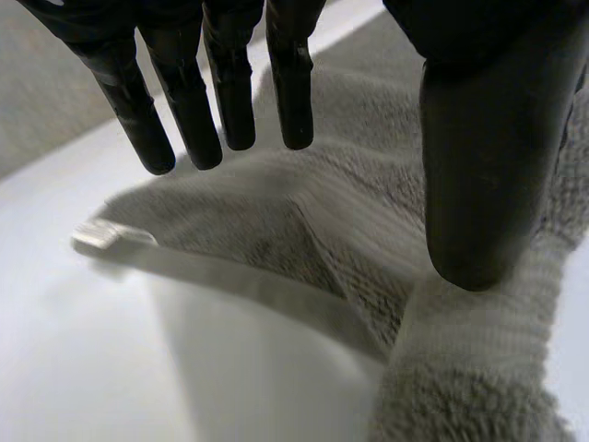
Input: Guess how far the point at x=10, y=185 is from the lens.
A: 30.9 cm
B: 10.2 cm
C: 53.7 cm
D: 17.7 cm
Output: C
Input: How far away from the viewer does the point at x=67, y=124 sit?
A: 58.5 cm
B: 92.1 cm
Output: A
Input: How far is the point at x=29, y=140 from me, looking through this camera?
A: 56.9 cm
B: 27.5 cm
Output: A
